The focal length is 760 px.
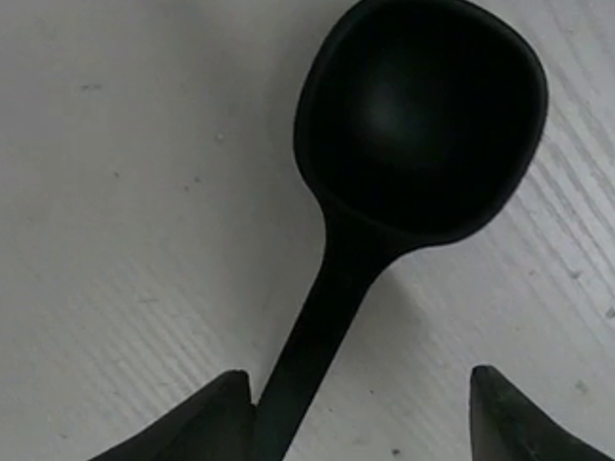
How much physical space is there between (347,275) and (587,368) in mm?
64

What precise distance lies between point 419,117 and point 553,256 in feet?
0.158

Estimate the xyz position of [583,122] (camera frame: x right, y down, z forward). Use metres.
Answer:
(0.062, -0.024, 0.165)

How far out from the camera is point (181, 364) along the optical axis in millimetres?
181

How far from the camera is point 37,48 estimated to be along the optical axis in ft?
0.549

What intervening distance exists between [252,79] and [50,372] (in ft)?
0.274

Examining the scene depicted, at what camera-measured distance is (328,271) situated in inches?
6.82

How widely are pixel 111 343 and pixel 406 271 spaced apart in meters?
0.071

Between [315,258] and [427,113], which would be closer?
[427,113]

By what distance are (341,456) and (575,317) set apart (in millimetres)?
67

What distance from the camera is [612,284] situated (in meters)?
0.172

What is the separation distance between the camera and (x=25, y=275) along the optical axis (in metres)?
0.178

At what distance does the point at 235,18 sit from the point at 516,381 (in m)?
0.105

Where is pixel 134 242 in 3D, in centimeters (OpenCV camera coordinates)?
(-3.9, 0.3, 17.5)

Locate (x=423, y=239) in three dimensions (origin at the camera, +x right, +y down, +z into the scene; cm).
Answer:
(2.4, 0.2, 15.5)

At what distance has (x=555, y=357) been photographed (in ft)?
0.578

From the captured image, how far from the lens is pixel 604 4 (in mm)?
160

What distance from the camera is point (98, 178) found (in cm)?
17.2

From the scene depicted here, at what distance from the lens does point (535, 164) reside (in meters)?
0.167

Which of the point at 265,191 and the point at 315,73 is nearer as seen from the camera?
the point at 315,73

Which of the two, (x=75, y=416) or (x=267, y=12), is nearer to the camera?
(x=267, y=12)
